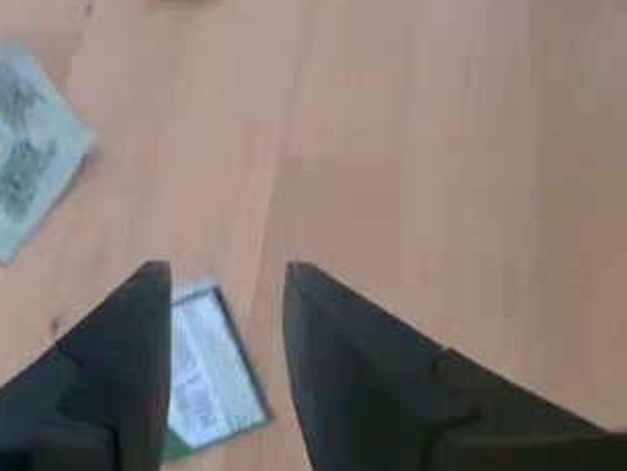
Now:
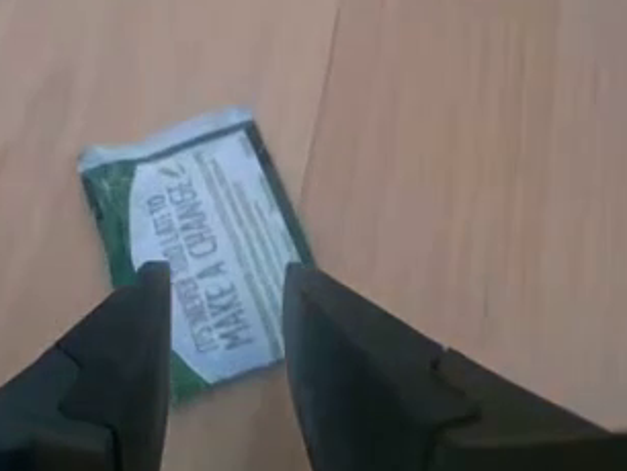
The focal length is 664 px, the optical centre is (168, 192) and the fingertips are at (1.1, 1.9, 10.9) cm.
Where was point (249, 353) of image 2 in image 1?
[217, 429]
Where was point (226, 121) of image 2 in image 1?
[202, 287]
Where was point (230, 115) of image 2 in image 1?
[205, 283]
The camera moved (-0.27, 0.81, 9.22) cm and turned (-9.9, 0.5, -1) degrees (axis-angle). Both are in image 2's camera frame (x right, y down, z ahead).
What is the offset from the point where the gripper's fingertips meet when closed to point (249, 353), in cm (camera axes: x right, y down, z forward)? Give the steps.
In image 1: (217, 429)
Lens distortion: small
With the camera's turn undone = (217, 429) rotated by (9.9, -0.5, 1) degrees = (206, 307)
Disparity in y = 307 - 353 = -46 px
Pixels from centre = 307 - 192 = 115 px
Depth = (focal length * move down - pixels from centre * move ahead) / disparity = (664 * 0.81 - 115 * 9.22) / (-46) = (537.84 - 1060.3) / (-46) = -522.46 / (-46) = 11.4 cm
Right of the camera = (x - centre x) * depth / focal length = (249 - 168) * 11.4 / 664 = 1.4 cm
Down from the camera = (y - centre y) * depth / focal length = (353 - 192) * 11.4 / 664 = 2.8 cm
From the fingertips = (right, down, depth) - fingertips = (1.4, 2.8, 11.4) - (1.1, 1.9, 10.9) = (0.3, 0.9, 0.5) cm
If I closed now, would that point be between the fingertips? yes
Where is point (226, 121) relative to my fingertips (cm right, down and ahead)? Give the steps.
In image 1: (202, 287)
Lens distortion: small
With the camera's turn undone = (202, 287) rotated by (9.9, -0.5, 1) degrees = (195, 172)
Disparity in y = 172 - 121 = 51 px
Pixels from centre = 172 - 192 = -20 px
Depth = (focal length * move down - pixels from centre * move ahead) / disparity = (664 * 0.81 - (-20) * 9.22) / 51 = (537.84 - (-184.4)) / 51 = 722.24 / 51 = 14.2 cm
Right of the camera = (x - centre x) * depth / focal length = (226 - 168) * 14.2 / 664 = 1.2 cm
Down from the camera = (y - centre y) * depth / focal length = (121 - 192) * 14.2 / 664 = -1.5 cm
From the fingertips = (right, down, depth) - fingertips = (1.2, -1.5, 14.2) - (1.1, 1.9, 10.9) = (0.1, -3.4, 3.3) cm
If I closed now, would that point be between the fingertips? no
